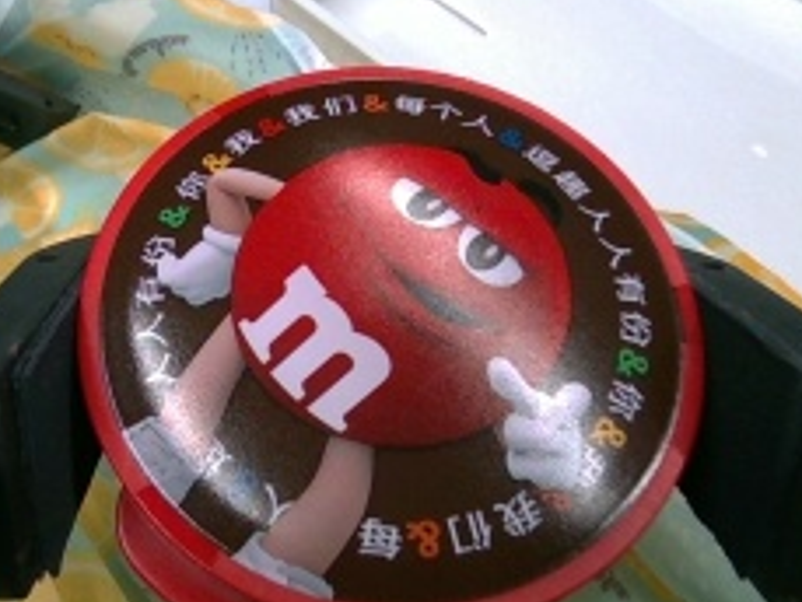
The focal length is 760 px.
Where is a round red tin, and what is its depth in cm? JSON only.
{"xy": [386, 344], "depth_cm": 8.3}
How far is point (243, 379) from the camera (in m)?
0.08
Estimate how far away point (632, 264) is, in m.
0.09
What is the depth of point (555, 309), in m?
0.09
